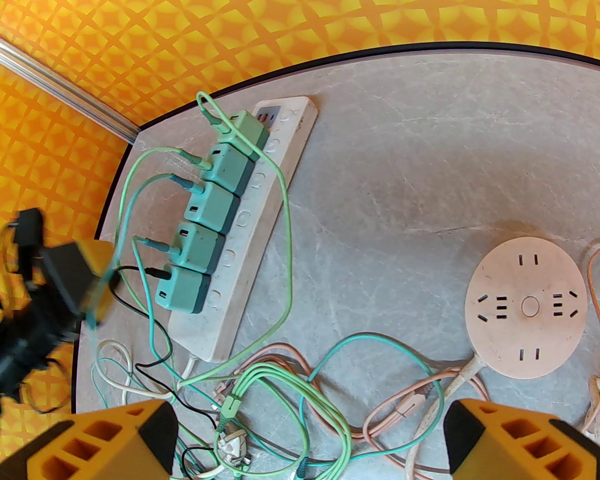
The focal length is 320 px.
Measured from the camera, the farther of the round socket @ (x=527, y=307) and the spot at (x=78, y=393) is the spot at (x=78, y=393).
Going straight from the spot at (x=223, y=40) to the round socket @ (x=527, y=307) covers 48.2 cm.
For the spot at (x=223, y=40) versus the spot at (x=454, y=240), the deeper object is the spot at (x=223, y=40).
A straight line from the spot at (x=78, y=393) to the spot at (x=378, y=296) would be 60.8 cm long.
The 3D distance between the spot at (x=454, y=240) and the spot at (x=253, y=27) comes to 37.0 cm.
The 3D distance between the spot at (x=473, y=370) and the spot at (x=348, y=157) comes to 22.8 cm.
Of the spot at (x=378, y=296) and the spot at (x=348, y=157), the more remote from the camera is the spot at (x=348, y=157).
From where the picture was taken, the spot at (x=473, y=370) is about 19.7 cm away.
